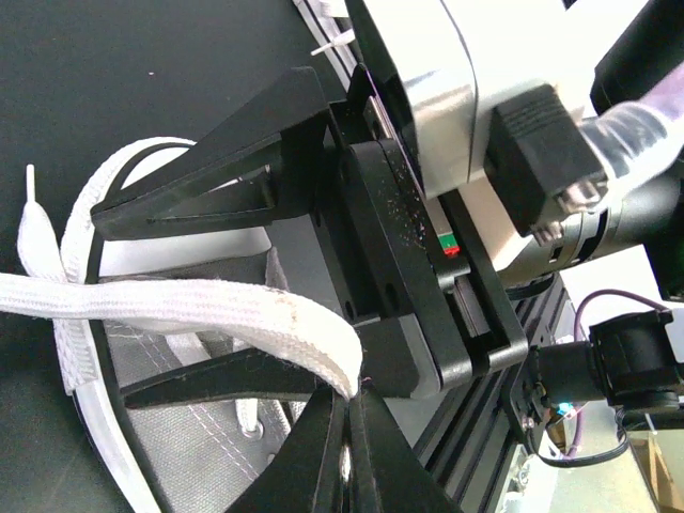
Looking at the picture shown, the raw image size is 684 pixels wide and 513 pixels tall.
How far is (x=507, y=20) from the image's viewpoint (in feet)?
0.186

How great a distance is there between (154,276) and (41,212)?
0.156 feet

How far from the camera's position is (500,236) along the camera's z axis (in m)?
0.108

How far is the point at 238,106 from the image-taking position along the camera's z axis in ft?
0.831

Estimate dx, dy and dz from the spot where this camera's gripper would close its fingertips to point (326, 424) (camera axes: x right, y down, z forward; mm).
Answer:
(-3, -5, -26)

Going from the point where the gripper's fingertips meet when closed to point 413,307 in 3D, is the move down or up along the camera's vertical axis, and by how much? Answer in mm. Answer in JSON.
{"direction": "up", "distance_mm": 21}

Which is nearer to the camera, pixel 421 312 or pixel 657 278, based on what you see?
pixel 421 312

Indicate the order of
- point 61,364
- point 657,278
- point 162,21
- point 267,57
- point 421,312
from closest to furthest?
point 421,312 < point 61,364 < point 657,278 < point 162,21 < point 267,57

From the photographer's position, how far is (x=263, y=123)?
118mm

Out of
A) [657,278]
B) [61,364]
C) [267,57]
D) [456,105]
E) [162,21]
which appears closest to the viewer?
[456,105]

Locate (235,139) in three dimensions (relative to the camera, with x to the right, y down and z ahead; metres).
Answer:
(-0.031, -0.034, 0.119)

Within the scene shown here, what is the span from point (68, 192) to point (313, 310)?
135 millimetres

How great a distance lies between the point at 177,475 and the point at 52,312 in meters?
0.068

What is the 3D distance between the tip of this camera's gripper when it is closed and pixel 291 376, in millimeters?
17

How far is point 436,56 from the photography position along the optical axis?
0.196 feet

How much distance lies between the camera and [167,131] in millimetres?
209

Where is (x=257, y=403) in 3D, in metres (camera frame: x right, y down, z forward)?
(-0.031, 0.052, 0.151)

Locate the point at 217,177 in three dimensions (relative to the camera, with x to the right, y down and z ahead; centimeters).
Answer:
(-3.8, -2.4, 12.6)

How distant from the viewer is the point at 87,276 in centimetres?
13.5

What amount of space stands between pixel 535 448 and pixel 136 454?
0.382m

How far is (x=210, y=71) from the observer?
0.801 ft

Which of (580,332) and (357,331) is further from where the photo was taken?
(580,332)

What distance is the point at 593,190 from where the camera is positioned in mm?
59

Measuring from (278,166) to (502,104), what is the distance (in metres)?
0.084

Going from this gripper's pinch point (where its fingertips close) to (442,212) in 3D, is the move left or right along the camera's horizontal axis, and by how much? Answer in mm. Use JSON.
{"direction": "right", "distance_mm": 26}

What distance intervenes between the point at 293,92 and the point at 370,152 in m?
0.029

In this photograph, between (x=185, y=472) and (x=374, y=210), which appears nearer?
(x=374, y=210)
